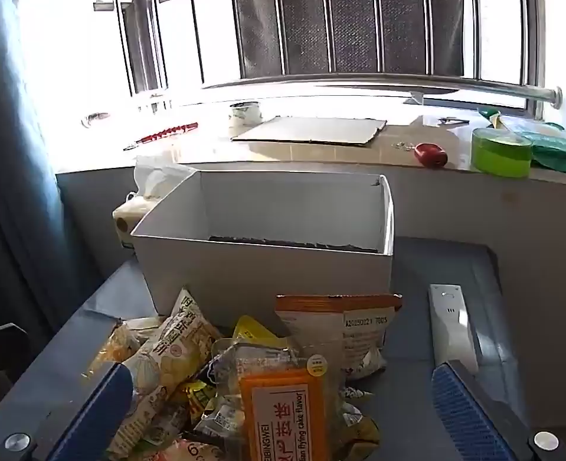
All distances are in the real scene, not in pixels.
distance the spot at 164,156 to the spot at 540,328: 0.808 m
the spot at 337,146 distance from lens: 0.613 m
the spot at 164,156 distance from viewpoint: 0.674 m
the spot at 140,341 camera depth: 0.375 m
the spot at 490,288 z distance from camera: 0.427 m
